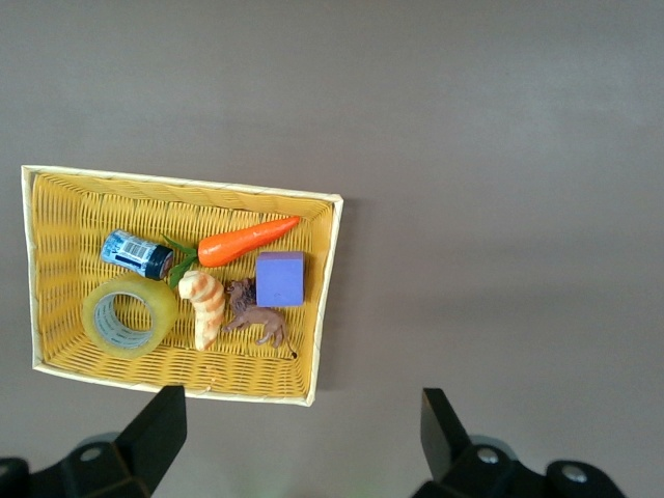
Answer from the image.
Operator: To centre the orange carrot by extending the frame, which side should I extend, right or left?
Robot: left
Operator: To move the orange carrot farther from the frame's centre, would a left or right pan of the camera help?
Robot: right
